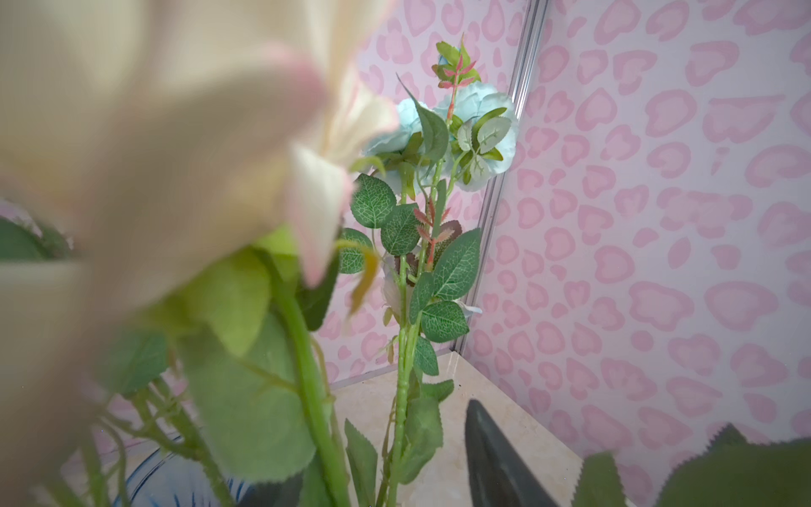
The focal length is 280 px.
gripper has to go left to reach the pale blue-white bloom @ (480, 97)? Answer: Nope.
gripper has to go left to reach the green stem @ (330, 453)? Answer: Yep.
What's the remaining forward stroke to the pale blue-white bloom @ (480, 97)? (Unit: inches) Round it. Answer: Approximately 8 in.
